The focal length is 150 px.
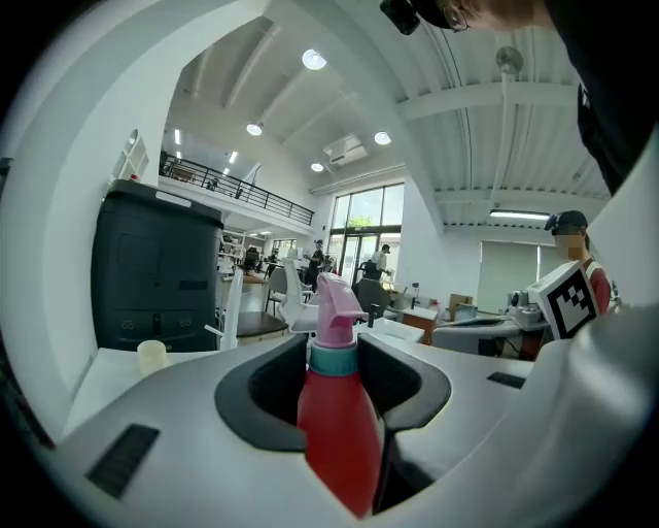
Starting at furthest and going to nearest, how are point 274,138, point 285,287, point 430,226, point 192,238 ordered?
point 274,138
point 430,226
point 285,287
point 192,238

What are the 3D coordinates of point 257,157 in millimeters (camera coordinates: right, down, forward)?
(-2664, -3861, 4790)

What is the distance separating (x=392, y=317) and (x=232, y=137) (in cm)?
667.1

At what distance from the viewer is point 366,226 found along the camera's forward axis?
222.40 inches

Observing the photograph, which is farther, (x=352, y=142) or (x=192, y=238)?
(x=352, y=142)

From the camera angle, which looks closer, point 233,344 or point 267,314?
point 233,344

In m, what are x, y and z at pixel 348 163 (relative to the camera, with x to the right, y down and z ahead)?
(0.742, -3.997, 5.666)

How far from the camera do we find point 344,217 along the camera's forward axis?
635.2 cm

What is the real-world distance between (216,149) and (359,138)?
484.3cm

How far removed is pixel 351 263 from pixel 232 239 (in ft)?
14.62

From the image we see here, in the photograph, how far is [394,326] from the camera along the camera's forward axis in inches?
50.44

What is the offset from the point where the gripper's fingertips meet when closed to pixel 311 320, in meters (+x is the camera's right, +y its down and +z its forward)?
(-0.153, 0.399, 1.046)

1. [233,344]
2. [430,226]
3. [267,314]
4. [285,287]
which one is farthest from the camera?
[430,226]

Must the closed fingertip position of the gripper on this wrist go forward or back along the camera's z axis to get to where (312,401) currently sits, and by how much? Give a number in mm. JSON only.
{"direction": "back", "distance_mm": 31}

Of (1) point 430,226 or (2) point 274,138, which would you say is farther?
(2) point 274,138

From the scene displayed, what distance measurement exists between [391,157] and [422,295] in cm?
463.1

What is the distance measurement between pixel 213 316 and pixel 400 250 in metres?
4.91

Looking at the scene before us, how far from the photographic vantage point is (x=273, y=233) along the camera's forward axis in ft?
21.74

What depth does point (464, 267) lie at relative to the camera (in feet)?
11.27

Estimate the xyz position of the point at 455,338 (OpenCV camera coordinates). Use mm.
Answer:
(142, 87, 137)

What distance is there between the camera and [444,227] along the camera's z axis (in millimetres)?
3850

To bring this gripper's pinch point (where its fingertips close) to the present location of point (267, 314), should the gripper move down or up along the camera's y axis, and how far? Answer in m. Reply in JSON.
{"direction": "down", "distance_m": 0.365}

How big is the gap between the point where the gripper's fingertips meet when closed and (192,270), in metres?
0.68

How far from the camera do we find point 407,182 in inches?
181.91

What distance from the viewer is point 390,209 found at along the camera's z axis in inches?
201.40

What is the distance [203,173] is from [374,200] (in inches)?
243.00

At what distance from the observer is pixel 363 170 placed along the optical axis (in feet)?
17.12
